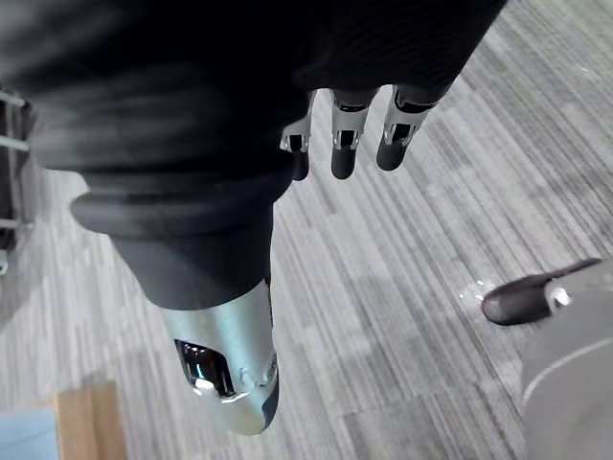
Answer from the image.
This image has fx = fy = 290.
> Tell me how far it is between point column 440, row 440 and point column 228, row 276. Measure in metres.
From point column 440, row 440 to point column 228, row 276 it is 0.656 m.
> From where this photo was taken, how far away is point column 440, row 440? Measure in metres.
From the lens, point column 440, row 440 is about 0.539 m away.
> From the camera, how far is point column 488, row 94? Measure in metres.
Looking through the camera, point column 488, row 94 is about 0.604 m away.
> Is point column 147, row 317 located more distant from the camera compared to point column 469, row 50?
Yes.
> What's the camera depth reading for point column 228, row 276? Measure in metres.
Looking through the camera, point column 228, row 276 is about 0.065 m away.
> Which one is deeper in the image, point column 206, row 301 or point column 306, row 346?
Of point column 306, row 346 and point column 206, row 301, the more remote from the camera is point column 306, row 346.
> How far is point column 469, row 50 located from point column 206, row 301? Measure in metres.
The 3D distance between point column 469, row 50 and point column 206, row 301 comes to 0.096 m.
